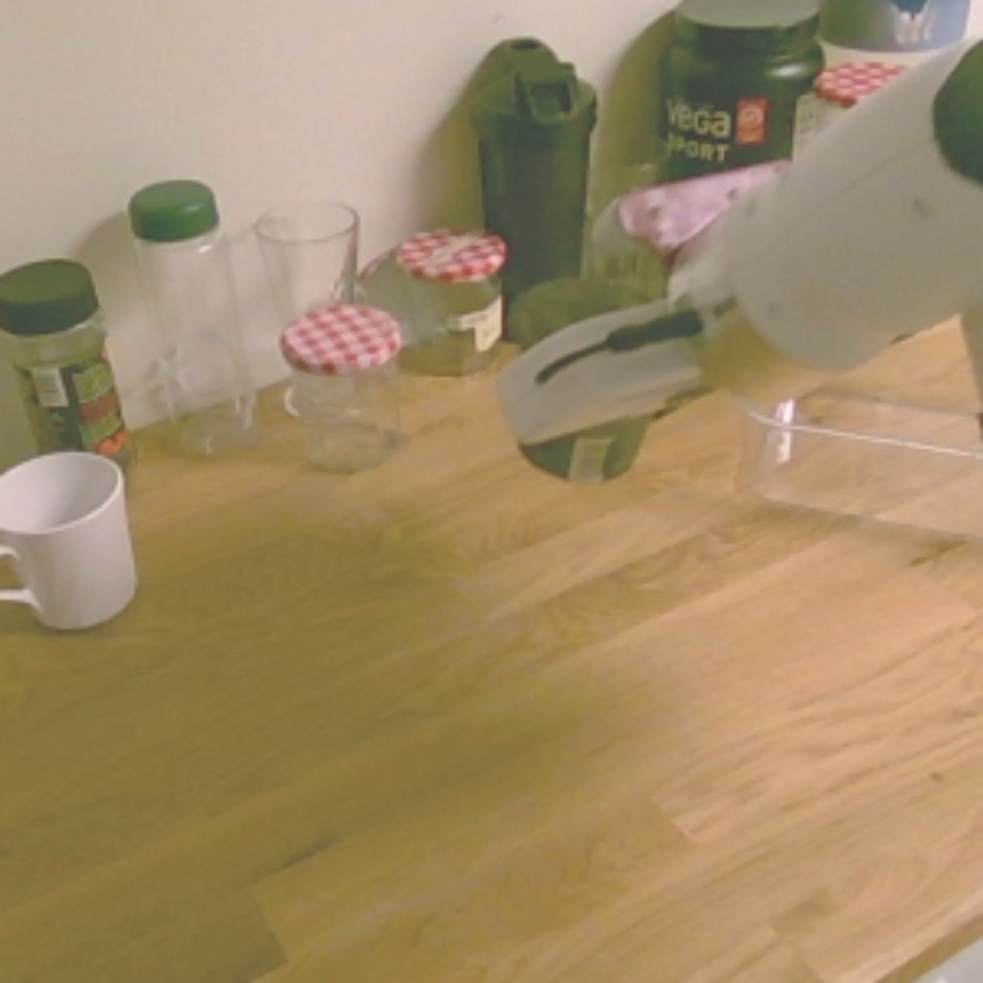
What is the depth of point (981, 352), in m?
0.518
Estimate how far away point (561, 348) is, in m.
0.557
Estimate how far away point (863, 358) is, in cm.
52.7
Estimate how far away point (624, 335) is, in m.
0.534
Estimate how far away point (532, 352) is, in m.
0.572
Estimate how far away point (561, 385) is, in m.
0.561
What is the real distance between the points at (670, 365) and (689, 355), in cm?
1.2
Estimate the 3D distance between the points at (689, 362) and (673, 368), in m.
0.009
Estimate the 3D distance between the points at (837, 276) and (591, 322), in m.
0.113
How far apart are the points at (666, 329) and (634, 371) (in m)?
0.023
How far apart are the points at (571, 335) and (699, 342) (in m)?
0.055
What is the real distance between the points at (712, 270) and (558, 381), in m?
0.080
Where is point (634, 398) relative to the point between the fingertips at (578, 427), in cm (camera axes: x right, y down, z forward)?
0.9, -0.3, -14.7
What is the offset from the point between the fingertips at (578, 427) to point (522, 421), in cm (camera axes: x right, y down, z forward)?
-4.2, 0.8, -14.8
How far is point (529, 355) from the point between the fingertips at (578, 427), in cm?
17.0
